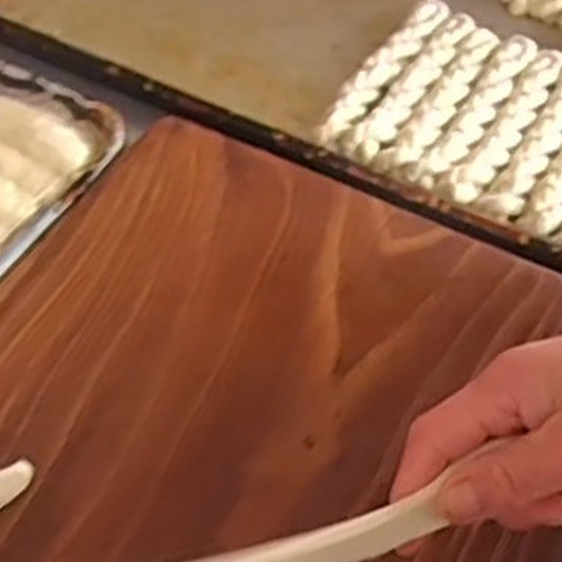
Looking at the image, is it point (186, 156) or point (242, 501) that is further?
point (186, 156)

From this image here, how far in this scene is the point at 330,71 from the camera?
0.662 meters

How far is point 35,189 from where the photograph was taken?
1.817ft

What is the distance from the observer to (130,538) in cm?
41.6

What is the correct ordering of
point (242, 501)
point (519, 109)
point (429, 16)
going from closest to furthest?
1. point (242, 501)
2. point (519, 109)
3. point (429, 16)

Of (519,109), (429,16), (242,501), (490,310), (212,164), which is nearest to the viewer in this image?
(242,501)

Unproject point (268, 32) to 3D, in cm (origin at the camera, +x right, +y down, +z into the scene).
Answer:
(-0.8, -18.2, 69.5)

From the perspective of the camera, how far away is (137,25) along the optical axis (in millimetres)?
711

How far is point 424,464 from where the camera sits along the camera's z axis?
350mm

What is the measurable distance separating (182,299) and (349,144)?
16.9 cm

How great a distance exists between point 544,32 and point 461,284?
0.290 m

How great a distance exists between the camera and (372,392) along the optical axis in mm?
441

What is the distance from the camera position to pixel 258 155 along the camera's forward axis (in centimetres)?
54.4

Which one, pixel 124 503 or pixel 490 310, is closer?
pixel 124 503

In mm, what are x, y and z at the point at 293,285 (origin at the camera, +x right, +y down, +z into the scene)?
(7, 2, 482)

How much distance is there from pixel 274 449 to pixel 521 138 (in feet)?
0.908

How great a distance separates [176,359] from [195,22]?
1.119 feet

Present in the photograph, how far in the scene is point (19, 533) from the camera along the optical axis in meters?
0.418

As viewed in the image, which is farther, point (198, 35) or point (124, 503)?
point (198, 35)

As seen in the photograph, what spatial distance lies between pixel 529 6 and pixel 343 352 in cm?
36.1

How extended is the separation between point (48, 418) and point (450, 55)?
0.363 meters

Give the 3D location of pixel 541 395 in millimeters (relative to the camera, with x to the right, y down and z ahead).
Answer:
(96, 42, 334)

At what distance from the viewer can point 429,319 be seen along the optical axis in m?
0.469
